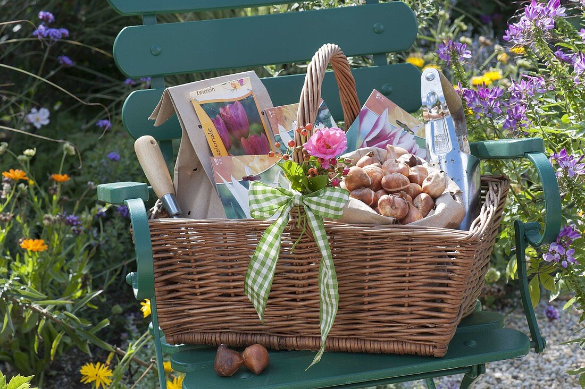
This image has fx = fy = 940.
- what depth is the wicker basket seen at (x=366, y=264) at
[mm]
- approximately 1155 millimeters
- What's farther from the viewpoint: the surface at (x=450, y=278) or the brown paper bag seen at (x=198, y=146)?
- the brown paper bag seen at (x=198, y=146)
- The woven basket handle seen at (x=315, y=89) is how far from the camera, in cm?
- approximately 117.5 centimeters
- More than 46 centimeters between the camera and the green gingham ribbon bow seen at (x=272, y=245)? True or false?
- true
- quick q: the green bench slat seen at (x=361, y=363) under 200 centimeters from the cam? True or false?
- true
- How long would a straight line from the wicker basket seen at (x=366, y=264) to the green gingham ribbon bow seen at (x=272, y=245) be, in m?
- approximately 0.118 meters
